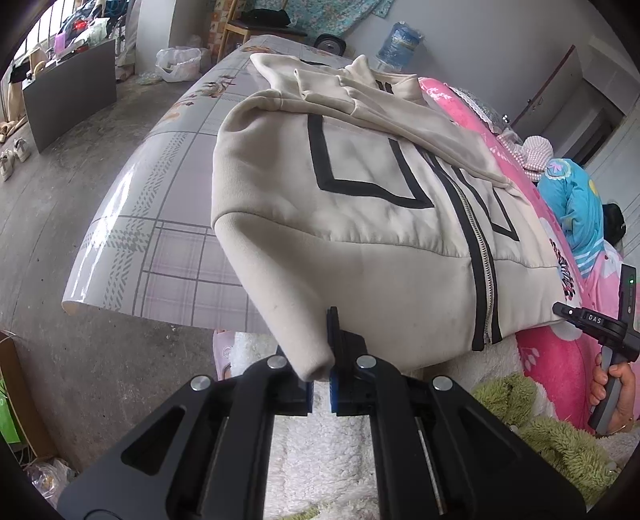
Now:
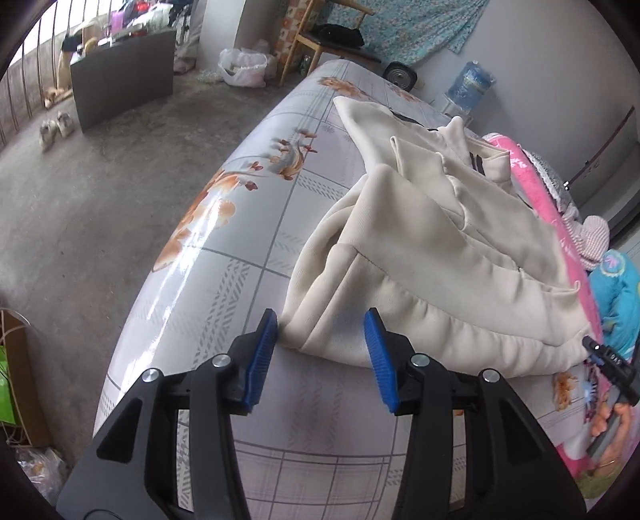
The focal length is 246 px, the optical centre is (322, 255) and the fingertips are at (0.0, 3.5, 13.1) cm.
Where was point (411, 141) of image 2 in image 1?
[312, 71]
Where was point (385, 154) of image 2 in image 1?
[287, 79]
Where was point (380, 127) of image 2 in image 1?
[287, 66]
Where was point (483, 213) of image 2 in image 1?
[383, 110]
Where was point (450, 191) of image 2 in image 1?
[343, 93]
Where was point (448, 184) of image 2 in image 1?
[342, 90]
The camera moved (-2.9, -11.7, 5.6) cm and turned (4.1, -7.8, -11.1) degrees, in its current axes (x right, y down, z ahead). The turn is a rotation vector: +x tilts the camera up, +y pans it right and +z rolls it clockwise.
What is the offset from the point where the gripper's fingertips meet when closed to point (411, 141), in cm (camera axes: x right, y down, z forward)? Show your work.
Same point in image 1: (312, 71)
Lens distortion: too large to triangulate
Depth by eye ≈ 27.7 cm
Right of the camera ≈ 11.5 cm
Down from the camera ≈ -14.6 cm
Offset = (right, down, depth) - fingertips = (11.5, -14.6, 27.7) - (0.0, 3.5, 13.1) = (11.5, -18.1, 14.6) cm
Would the fingertips close on that exact spot? no
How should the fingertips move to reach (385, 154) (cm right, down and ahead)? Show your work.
Same point in image 1: (287, 79)
Lens distortion: too large to triangulate
Depth by eye ≈ 22.2 cm
Right of the camera ≈ 6.2 cm
Down from the camera ≈ -9.9 cm
Offset = (right, down, depth) - fingertips = (6.2, -9.9, 22.2) - (0.0, 3.5, 13.1) = (6.2, -13.4, 9.1) cm
Would the fingertips close on that exact spot? no
